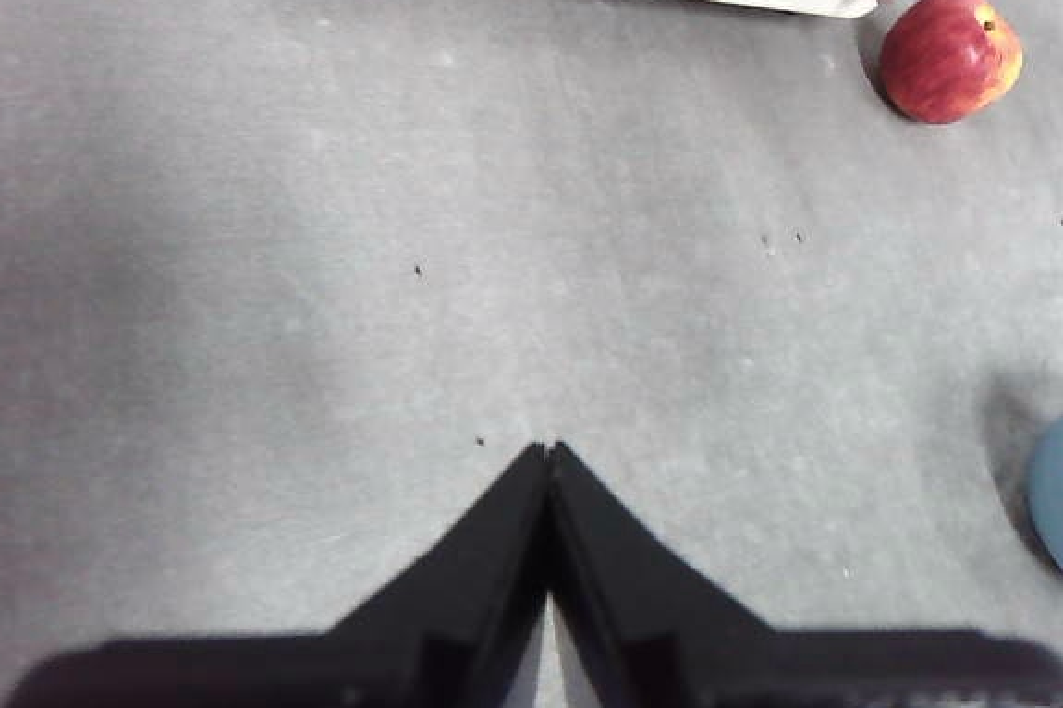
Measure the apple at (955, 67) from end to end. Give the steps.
Real size ≈ 7.2 cm
Endpoints: (903, 15), (991, 102)
Size in the image = √((991 − 903)² + (102 − 15)²) = 124 px
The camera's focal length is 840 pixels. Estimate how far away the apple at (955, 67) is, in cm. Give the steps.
Distance = focal length × real size ÷ size in the image = 840 × 7.2 ÷ 124 = 48.8 cm
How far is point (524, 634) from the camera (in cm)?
10.0
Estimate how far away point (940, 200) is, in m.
0.51
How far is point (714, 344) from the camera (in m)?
0.39
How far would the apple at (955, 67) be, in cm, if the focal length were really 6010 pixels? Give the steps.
Distance = focal length × real size ÷ size in the image = 6010 × 7.2 ÷ 124 = 349.0 cm
